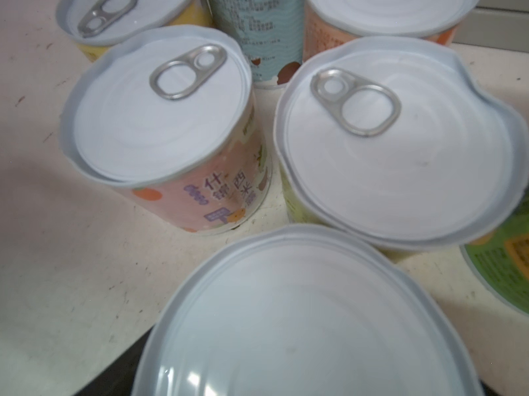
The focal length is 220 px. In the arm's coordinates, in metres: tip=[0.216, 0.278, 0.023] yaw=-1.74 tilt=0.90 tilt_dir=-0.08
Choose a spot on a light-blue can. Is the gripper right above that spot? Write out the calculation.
Light-blue can: pixel (265, 25)
Spot straight below the gripper: (277, 323)
Offset right in the image: about -0.004 m
Offset up in the image: about 0.141 m
Image right, in the arm's axes = (cos(yaw), sin(yaw)) = (cos(-1.74), sin(-1.74)) = (-0.168, -0.986)
Image up, in the arm's axes = (-sin(yaw), cos(yaw)) = (0.986, -0.168)
Move = offset right * image right + offset up * image up = -0.004 * (-0.168, -0.986) + 0.141 * (0.986, -0.168) = (0.140, -0.020) m
Goal = tip + move = (0.216, 0.278) + (0.140, -0.020) = (0.356, 0.258) m
Length of the move = sqrt(0.140^2 + (-0.020)^2) = 0.141 m
Lined up (within 0.02 m)? 0.141 >= 0.02, so no
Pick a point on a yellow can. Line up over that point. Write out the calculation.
Yellow can: pixel (100, 23)
Spot straight below the gripper: (277, 323)
Offset right in the image: about -0.082 m
Offset up in the image: about 0.126 m
Image right, in the arm's axes = (cos(yaw), sin(yaw)) = (cos(-1.74), sin(-1.74)) = (-0.168, -0.986)
Image up, in the arm's axes = (-sin(yaw), cos(yaw)) = (0.986, -0.168)
Move = offset right * image right + offset up * image up = -0.082 * (-0.168, -0.986) + 0.126 * (0.986, -0.168) = (0.138, 0.060) m
Goal = tip + move = (0.216, 0.278) + (0.138, 0.060) = (0.354, 0.338) m
Length of the move = sqrt(0.138^2 + 0.060^2) = 0.150 m
Lined up to begin with (within 0.02 m)? 0.150 >= 0.02, so no
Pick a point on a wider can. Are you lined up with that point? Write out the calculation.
Wider can: pixel (404, 151)
Spot straight below the gripper: (277, 323)
Offset right in the image: about 0.045 m
Offset up in the image: about 0.047 m
Image right, in the arm's axes = (cos(yaw), sin(yaw)) = (cos(-1.74), sin(-1.74)) = (-0.168, -0.986)
Image up, in the arm's axes = (-sin(yaw), cos(yaw)) = (0.986, -0.168)
Move = offset right * image right + offset up * image up = 0.045 * (-0.168, -0.986) + 0.047 * (0.986, -0.168) = (0.039, -0.052) m
Goal = tip + move = (0.216, 0.278) + (0.039, -0.052) = (0.255, 0.226) m
Length of the move = sqrt(0.039^2 + (-0.052)^2) = 0.065 m
Lined up (within 0.02 m)? 0.065 >= 0.02, so no
